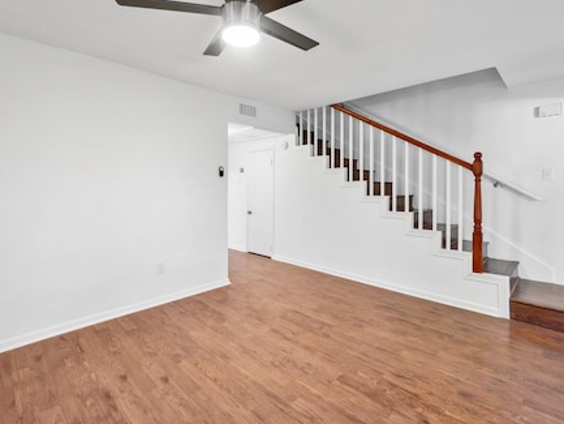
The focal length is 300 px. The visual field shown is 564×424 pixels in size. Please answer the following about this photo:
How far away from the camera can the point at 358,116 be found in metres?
4.14

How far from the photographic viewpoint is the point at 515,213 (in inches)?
152

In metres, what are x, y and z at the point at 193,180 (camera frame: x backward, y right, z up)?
(-3.63, -1.11, 0.41)

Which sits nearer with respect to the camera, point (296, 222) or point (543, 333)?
point (543, 333)

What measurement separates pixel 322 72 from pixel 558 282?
3.61 meters

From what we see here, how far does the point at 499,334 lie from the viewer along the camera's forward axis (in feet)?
9.53

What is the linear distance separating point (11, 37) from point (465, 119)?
5089 mm

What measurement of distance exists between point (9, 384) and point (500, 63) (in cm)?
500

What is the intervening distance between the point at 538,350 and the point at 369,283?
1.82 metres

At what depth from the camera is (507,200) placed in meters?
3.91

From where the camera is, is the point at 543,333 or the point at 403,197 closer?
the point at 543,333

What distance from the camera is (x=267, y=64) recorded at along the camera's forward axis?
9.56ft

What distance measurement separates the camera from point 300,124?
16.3ft

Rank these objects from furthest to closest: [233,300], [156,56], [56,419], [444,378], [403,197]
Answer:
1. [403,197]
2. [233,300]
3. [156,56]
4. [444,378]
5. [56,419]

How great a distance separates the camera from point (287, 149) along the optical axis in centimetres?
504

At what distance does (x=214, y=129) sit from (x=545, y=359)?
385cm

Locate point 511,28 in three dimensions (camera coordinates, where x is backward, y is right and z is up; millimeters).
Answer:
(-2345, 1810, 1472)

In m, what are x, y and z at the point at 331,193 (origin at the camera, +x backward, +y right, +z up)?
(-4.56, 0.73, 0.31)

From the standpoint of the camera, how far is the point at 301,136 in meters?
4.96

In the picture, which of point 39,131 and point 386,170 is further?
point 386,170

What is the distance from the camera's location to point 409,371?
2.34 meters

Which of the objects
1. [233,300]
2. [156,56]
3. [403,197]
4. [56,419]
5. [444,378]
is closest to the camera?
[56,419]

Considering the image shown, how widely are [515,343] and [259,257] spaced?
371 cm
